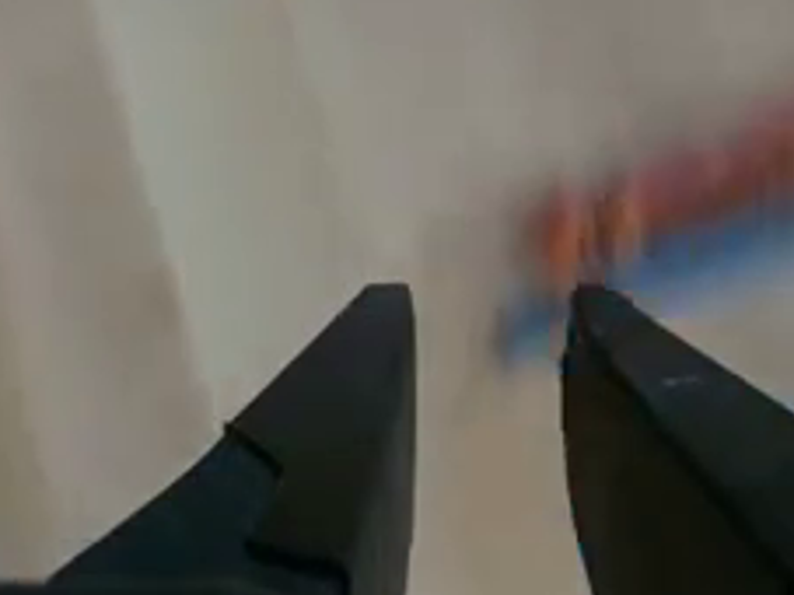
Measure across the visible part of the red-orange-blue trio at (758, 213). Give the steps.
True size ≈ 2.5 cm
Edges: (727, 138), (781, 267)
Size in the image = √((781 - 727)² + (267 - 138)²) = 140 px
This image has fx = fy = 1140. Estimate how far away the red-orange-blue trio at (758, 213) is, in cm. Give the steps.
Depth = focal length · true size / size in the image = 1140 · 2.5 / 140 = 20.4 cm
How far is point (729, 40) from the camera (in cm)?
21.7
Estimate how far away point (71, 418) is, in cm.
25.6
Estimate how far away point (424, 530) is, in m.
0.22
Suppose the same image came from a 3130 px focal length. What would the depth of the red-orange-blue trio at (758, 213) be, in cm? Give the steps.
Depth = focal length · true size / size in the image = 3130 · 2.5 / 140 = 55.9 cm
